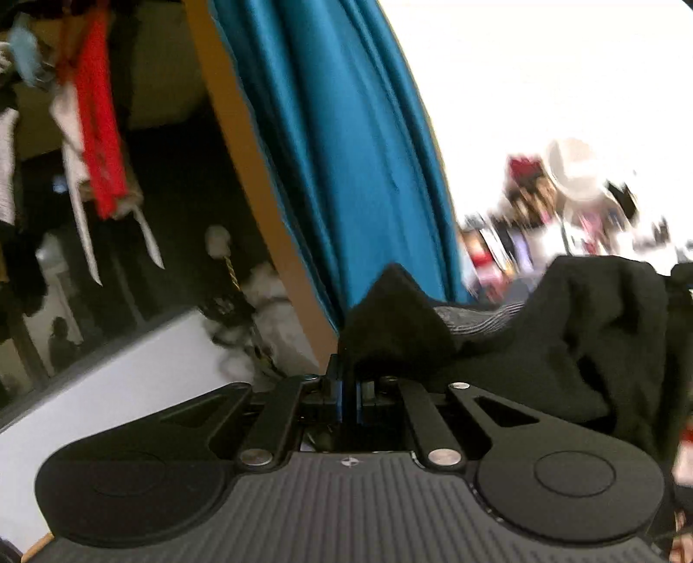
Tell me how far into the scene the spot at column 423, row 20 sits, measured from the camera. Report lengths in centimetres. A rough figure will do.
Roughly 87 cm.
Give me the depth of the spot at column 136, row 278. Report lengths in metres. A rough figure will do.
About 1.52 m from the camera.
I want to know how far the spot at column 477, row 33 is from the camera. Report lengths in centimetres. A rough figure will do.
About 78 cm.
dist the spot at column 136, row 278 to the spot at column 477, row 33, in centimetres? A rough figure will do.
Straight line: 195 cm.
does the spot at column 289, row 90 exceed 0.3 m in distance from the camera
Yes.
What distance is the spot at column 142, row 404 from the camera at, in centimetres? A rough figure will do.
It's 142 cm away.
